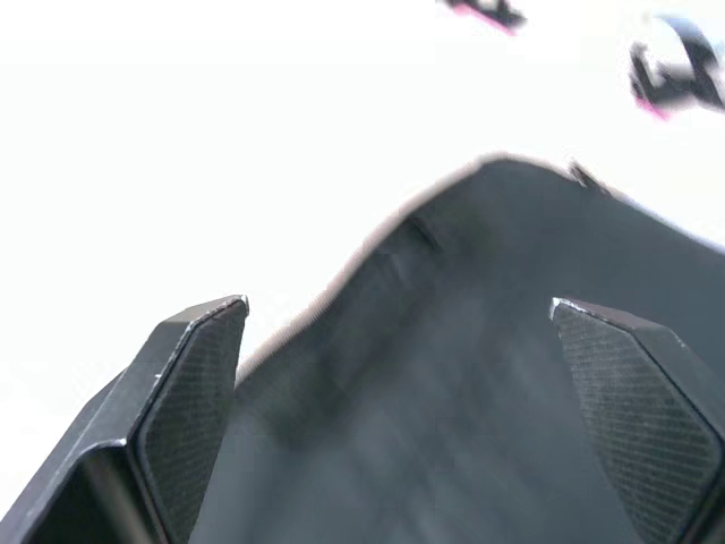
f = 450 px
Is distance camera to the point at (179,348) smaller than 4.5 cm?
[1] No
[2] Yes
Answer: 1
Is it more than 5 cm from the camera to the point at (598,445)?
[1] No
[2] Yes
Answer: 2
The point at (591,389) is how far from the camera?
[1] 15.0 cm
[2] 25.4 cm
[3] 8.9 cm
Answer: 3
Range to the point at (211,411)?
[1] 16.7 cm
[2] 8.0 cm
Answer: 2
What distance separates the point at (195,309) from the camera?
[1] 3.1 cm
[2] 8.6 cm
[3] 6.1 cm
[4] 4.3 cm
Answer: 2
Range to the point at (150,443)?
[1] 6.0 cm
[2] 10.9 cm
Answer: 1
